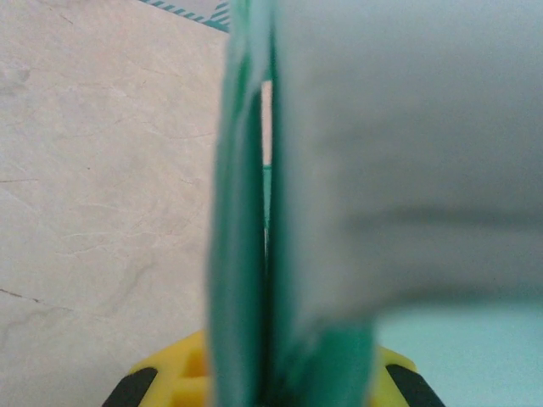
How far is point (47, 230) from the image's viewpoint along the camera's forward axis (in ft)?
0.56

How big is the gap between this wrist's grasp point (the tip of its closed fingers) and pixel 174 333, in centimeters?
11.0

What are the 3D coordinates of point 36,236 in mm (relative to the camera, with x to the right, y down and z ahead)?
(-115, 16, 165)

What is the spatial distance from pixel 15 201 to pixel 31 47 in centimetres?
11.5

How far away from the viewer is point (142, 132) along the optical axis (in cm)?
23.7

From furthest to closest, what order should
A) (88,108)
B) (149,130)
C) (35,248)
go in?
1. (149,130)
2. (88,108)
3. (35,248)

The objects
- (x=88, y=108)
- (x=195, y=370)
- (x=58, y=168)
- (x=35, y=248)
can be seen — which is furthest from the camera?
(x=88, y=108)

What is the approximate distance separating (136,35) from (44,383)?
0.27 meters

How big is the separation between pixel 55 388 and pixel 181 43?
0.29 meters

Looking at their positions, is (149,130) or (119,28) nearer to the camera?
(149,130)

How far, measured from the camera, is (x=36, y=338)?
14.6 centimetres

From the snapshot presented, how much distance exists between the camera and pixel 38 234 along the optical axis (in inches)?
6.54

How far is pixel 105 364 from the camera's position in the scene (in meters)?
0.16

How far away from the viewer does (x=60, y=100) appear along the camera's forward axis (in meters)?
0.21

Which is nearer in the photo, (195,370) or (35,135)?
(195,370)

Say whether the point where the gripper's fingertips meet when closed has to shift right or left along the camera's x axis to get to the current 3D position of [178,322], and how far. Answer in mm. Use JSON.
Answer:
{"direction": "left", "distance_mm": 51}

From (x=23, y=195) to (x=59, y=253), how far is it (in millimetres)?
37

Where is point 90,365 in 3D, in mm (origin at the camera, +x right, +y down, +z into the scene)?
(-82, 75, 153)

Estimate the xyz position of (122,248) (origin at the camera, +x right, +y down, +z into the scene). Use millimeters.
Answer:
(-82, 25, 189)

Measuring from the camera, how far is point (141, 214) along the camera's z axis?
20.6cm

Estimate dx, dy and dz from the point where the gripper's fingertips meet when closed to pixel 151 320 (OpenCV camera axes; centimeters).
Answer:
(-6.3, 2.7, 8.6)

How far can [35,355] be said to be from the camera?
0.469 feet

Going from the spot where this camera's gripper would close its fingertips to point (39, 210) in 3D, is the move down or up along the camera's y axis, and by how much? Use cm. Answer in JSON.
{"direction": "up", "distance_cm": 3.2}

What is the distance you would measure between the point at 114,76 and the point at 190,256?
14.8cm

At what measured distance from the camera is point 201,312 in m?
0.20

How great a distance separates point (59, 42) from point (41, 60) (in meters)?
0.03

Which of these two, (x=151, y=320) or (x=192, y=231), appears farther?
(x=192, y=231)
